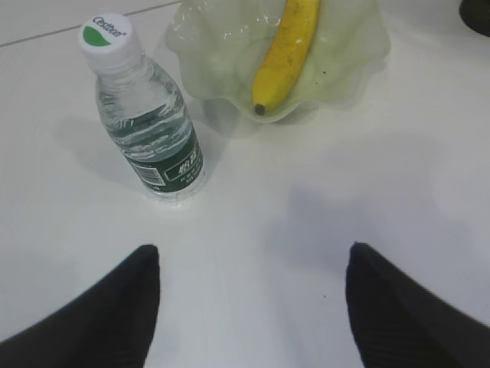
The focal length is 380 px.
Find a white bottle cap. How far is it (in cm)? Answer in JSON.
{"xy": [108, 37], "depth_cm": 20.3}
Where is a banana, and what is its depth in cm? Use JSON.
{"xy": [279, 70], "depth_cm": 36.8}
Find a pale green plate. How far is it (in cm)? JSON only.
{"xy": [220, 38], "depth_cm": 42.7}
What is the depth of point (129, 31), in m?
0.205
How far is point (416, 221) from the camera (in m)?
0.327
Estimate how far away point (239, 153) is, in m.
0.370
